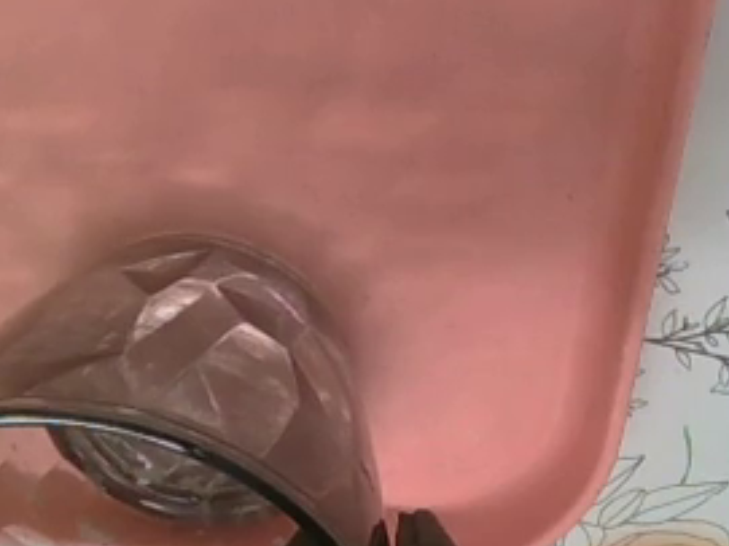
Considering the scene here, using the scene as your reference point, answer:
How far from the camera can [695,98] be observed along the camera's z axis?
170 millimetres

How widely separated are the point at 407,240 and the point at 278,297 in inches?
0.96

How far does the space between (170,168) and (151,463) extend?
5.0cm

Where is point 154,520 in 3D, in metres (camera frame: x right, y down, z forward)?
(-0.038, 0.044, 0.187)

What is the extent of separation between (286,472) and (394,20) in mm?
79

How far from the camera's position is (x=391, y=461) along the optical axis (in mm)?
194

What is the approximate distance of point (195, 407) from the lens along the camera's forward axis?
12.0cm

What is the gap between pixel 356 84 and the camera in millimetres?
170

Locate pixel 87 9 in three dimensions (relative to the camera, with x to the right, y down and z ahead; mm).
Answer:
(-42, -40, 169)

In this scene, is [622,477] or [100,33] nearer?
[100,33]

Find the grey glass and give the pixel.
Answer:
(143,426)

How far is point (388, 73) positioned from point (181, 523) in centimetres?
8.6

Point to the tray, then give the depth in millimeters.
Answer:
[326,22], 167 millimeters

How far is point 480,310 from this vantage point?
182 millimetres

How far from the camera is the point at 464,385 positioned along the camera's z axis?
0.188 meters

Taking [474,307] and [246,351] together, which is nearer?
[246,351]

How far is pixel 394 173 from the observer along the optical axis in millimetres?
174

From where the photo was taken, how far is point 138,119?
17.4 centimetres

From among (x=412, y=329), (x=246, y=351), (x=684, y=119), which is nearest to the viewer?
(x=246, y=351)
